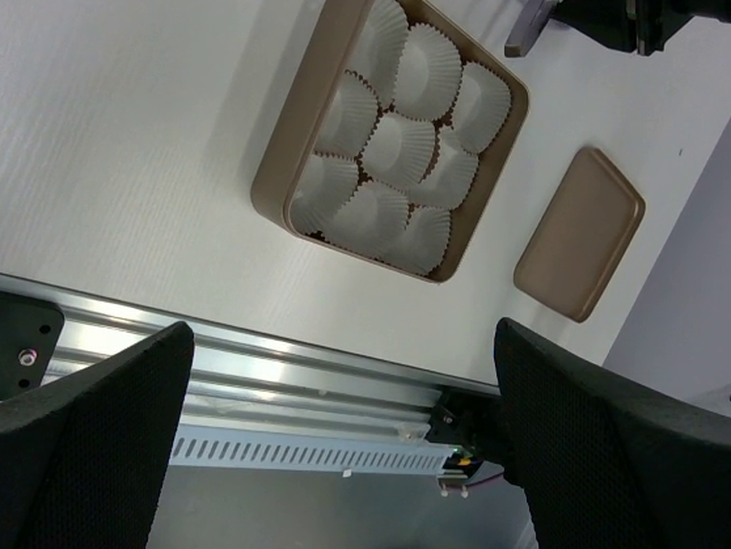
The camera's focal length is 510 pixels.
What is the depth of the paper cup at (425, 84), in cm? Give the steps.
True span: about 6.7 cm
Edge pixels: (416, 118), (441, 33)
Apparent span = sqrt((441 - 416)^2 + (118 - 33)^2) = 89 px
Distance from the camera = focal length * true span / apparent span = 510 * 6.7 / 89 = 38.4 cm
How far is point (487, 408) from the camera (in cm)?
63.0
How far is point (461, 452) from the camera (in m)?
0.655
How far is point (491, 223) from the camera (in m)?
0.541
